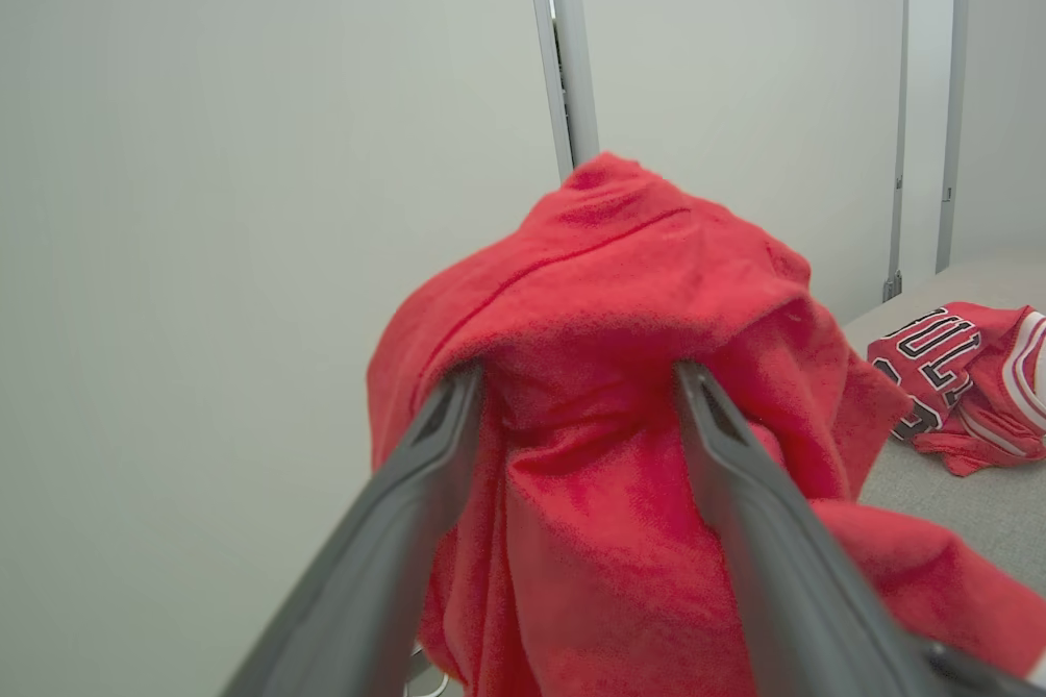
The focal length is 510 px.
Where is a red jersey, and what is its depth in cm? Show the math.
Pixel: (971, 380)
Opposite edges: (968, 303), (1001, 465)
Span in pixels = sqrt((1001 - 968)**2 + (465 - 303)**2) = 165 px
Actual span ~ 14.8 cm
Depth = focal length * actual span / span in pixels = 510 * 14.8 / 165 = 45.7 cm
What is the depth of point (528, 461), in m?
0.103
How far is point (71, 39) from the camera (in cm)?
38.8
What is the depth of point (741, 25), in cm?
87.7
